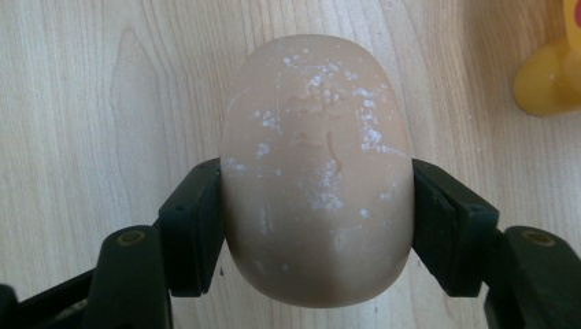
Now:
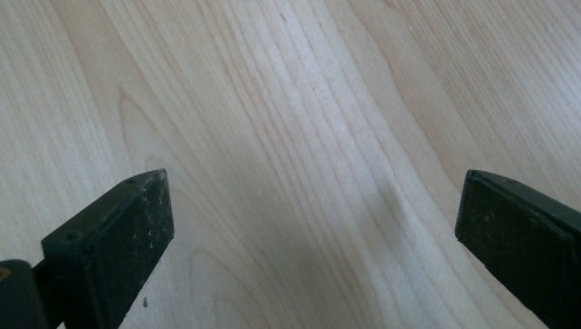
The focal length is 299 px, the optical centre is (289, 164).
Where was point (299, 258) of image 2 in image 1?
out of view
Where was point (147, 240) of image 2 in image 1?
on the gripper
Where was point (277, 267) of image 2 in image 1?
out of view
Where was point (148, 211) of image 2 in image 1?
on the gripper
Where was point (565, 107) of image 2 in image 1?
out of view
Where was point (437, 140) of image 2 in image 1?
out of view
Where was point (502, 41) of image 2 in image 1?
out of view
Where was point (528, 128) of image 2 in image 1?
out of view
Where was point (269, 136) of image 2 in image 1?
out of view
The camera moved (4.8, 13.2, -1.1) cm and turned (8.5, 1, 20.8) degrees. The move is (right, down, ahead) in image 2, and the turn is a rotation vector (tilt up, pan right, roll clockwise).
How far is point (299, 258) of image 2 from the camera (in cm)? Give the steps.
Same point in image 1: out of view, so can't triangulate
Depth ≈ 12.3 cm
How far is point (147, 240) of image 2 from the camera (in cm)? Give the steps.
Same point in image 1: it moves with the camera, so can't triangulate
Depth ≈ 7.9 cm
